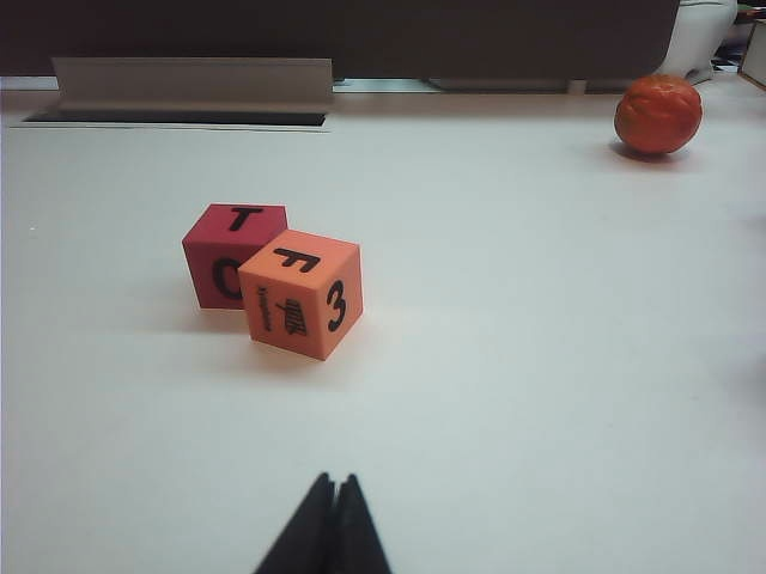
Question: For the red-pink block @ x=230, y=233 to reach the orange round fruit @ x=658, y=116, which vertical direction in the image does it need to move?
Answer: Up.

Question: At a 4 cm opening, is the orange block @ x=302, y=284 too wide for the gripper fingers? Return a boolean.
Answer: True

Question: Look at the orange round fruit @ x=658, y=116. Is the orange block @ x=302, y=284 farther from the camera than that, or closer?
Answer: Closer.

